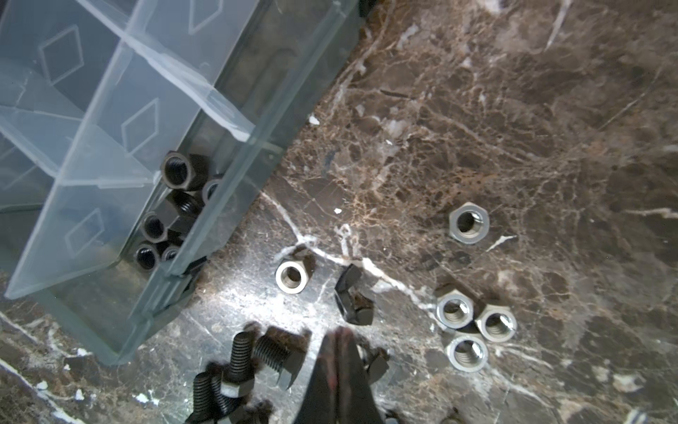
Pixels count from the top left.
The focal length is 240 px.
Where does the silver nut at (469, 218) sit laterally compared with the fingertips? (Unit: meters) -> About 0.080m to the right.
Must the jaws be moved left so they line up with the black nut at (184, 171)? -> yes
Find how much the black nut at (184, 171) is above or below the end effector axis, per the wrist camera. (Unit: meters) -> Around 0.038m up, I think.
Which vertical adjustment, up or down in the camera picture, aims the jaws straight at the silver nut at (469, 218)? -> Camera frame says up.
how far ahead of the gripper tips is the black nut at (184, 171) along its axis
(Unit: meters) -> Approx. 0.091m.
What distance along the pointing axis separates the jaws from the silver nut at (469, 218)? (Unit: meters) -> About 0.066m along the axis.
